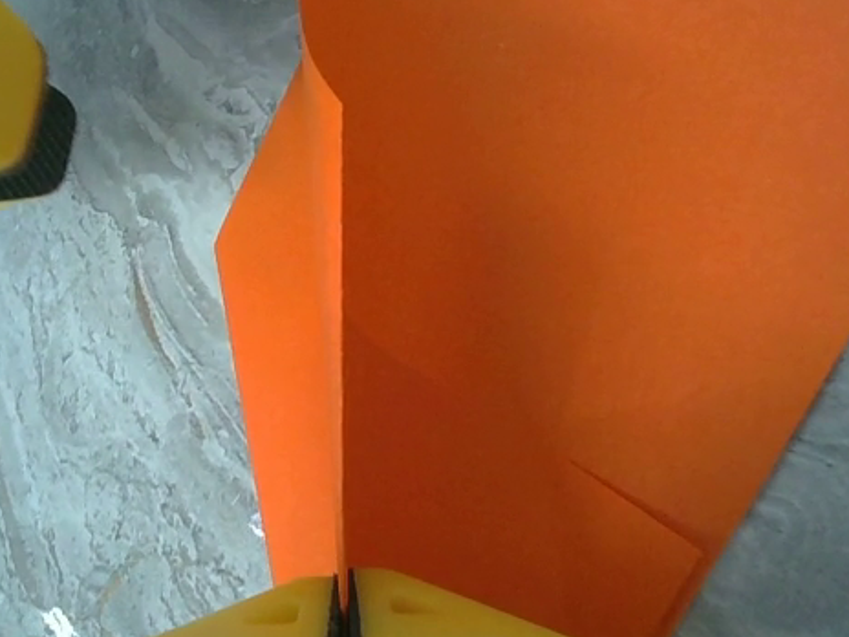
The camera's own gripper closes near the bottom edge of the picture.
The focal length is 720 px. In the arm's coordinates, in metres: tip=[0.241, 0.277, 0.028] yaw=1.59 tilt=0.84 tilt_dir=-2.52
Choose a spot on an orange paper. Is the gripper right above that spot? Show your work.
Orange paper: pixel (577, 207)
Where the gripper would land: (394, 593)
Offset right in the image ≈ 0.032 m
Offset up in the image ≈ 0.051 m
Image right, in the arm's axes = (cos(yaw), sin(yaw)) = (cos(1.59), sin(1.59)) = (-0.019, 1.000)
Image up, in the arm's axes = (-sin(yaw), cos(yaw)) = (-1.000, -0.019)
Move = offset right · image right + offset up · image up = 0.032 · (-0.019, 1.000) + 0.051 · (-1.000, -0.019) = (-0.052, 0.031) m
Target = tip + move = (0.241, 0.277) + (-0.052, 0.031) = (0.189, 0.308) m
Length of the move = √((-0.052)² + 0.031²) = 0.061 m
Lined up (within 0.02 m)? 0.061 ≥ 0.02, so no
